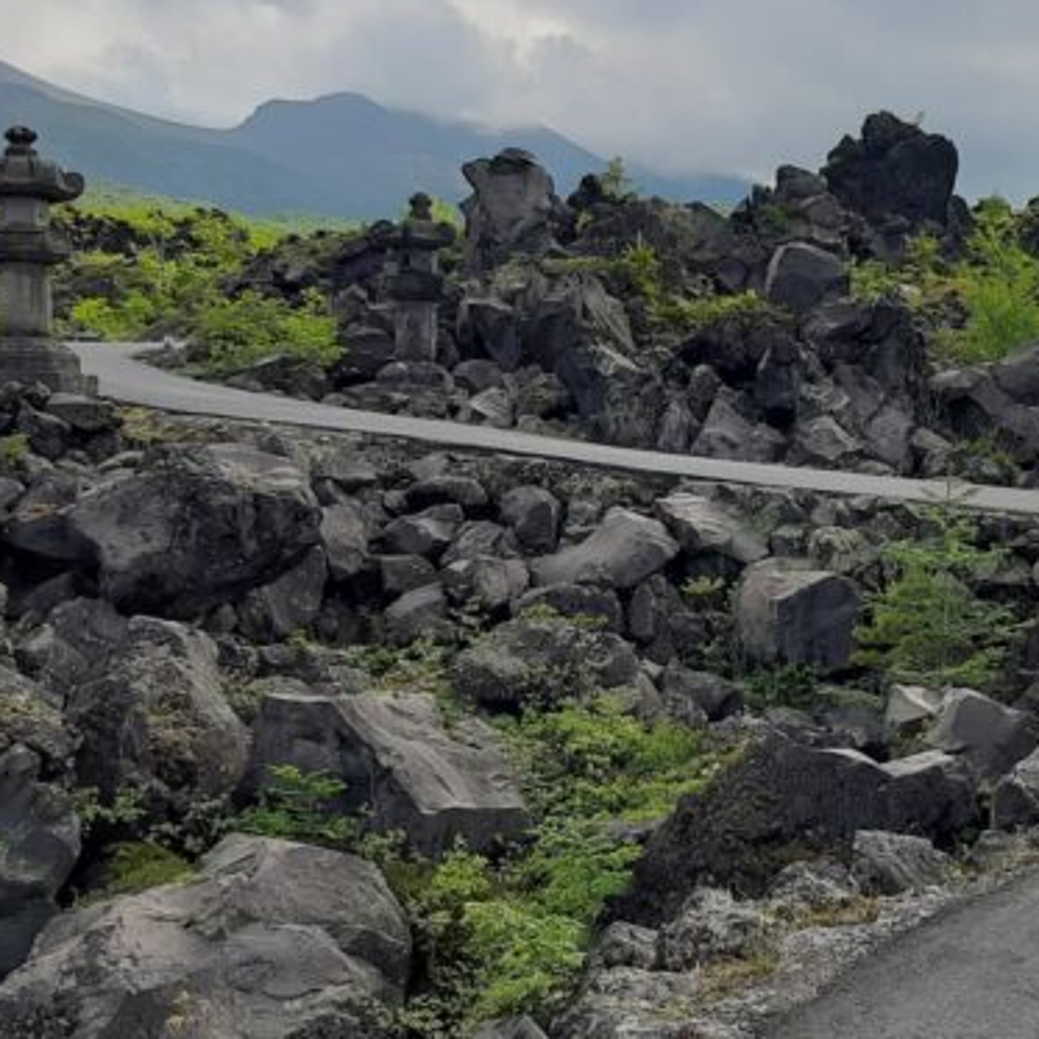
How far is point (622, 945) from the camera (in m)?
7.227
